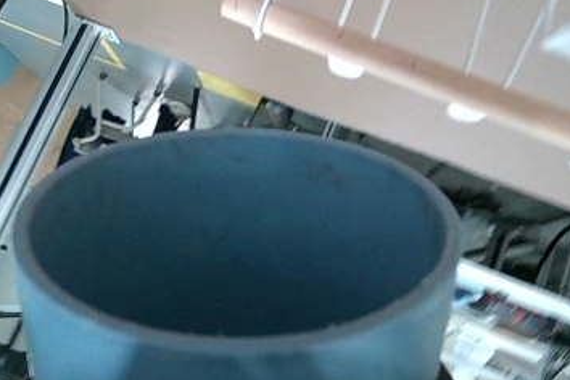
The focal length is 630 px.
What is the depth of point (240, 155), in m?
0.144
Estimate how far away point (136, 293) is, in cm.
14.5
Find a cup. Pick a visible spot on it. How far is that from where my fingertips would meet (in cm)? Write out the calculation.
Where the fingertips would meet: at (246, 371), depth ≈ 16.4 cm
Cup: at (232, 348), depth ≈ 7.9 cm
Ahead = object depth - fingertip depth = 7.9 - 16.4 = -8.5 cm
Right of the fingertips ≈ 0.4 cm
Down from the fingertips ≈ -3.5 cm
Distance = √(ahead² + right² + down²) = √((-8.5)² + 0.4² + (-3.5)²) = 9.2 cm
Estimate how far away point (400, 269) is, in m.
0.128
